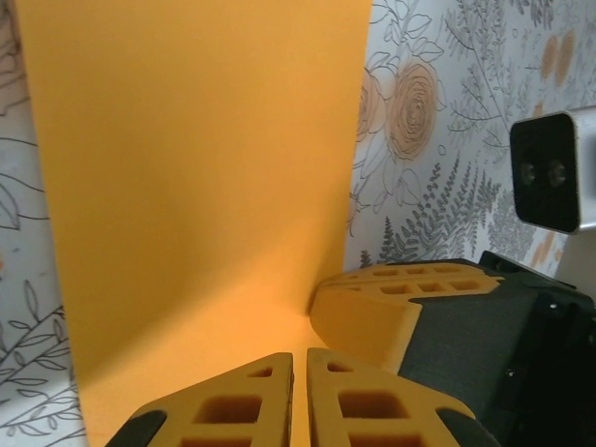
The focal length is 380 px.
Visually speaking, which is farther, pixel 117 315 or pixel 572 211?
pixel 572 211

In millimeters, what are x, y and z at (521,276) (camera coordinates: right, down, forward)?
(79, 19, 135)

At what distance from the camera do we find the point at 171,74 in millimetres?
84

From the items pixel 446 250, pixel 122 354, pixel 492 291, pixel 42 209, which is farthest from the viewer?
pixel 446 250

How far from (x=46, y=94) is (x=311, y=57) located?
0.230 feet

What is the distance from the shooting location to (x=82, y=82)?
0.073 metres

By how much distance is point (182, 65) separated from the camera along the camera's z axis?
0.281 ft

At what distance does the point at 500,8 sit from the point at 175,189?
19.3cm

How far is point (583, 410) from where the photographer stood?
113 millimetres

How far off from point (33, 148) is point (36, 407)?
5.7 cm

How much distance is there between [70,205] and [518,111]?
0.868 ft

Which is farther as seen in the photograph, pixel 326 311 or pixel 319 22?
pixel 326 311

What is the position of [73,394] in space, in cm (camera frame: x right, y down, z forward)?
(-5.3, 4.0, 8.7)

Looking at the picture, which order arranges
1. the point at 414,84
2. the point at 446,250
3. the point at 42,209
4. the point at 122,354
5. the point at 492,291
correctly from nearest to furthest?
1. the point at 42,209
2. the point at 122,354
3. the point at 492,291
4. the point at 414,84
5. the point at 446,250

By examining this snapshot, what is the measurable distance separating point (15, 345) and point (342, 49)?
0.116 meters

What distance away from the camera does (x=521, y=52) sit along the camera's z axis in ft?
0.744

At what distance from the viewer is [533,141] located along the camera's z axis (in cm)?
14.1

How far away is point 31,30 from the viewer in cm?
6.5

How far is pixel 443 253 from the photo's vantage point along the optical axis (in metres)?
0.222

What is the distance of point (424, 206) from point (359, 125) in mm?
71

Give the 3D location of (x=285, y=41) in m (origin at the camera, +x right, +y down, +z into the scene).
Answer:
(-0.003, -0.050, 0.104)

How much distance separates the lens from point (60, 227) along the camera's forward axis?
7.6 cm

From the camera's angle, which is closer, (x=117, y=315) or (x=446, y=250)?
(x=117, y=315)
